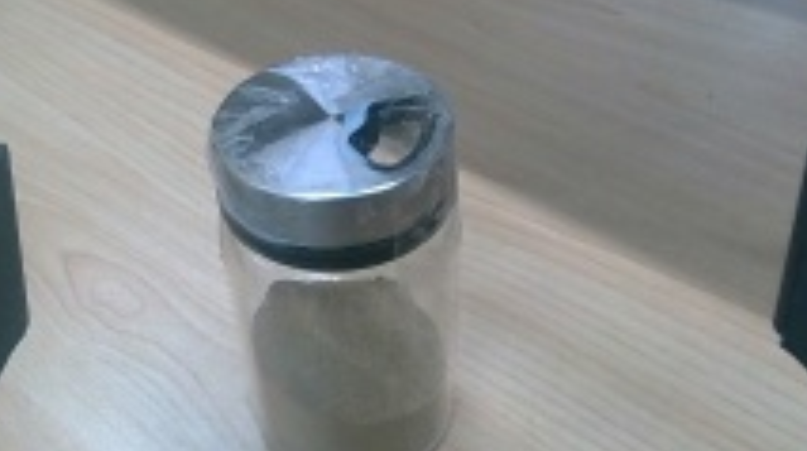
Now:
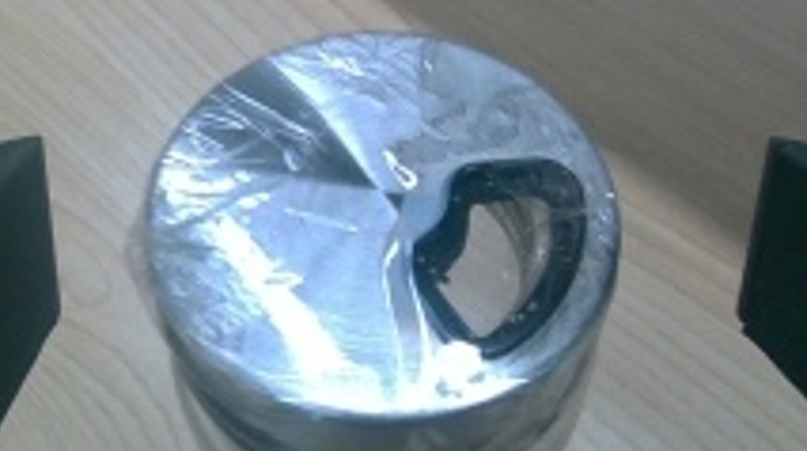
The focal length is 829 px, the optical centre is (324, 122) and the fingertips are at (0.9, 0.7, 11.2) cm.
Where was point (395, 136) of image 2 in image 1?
[337, 95]
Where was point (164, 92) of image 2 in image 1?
[167, 177]
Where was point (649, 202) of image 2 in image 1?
[525, 210]
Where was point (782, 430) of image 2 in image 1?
[625, 334]
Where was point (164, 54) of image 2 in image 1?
[164, 152]
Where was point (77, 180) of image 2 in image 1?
[109, 239]
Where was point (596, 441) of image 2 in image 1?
[500, 355]
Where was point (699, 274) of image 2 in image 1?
[565, 250]
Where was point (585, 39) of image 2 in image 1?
[471, 113]
